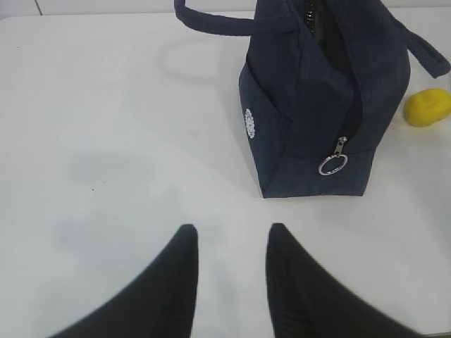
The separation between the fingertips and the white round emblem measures 30.0 cm.
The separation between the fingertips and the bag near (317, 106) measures 22.2 cm.
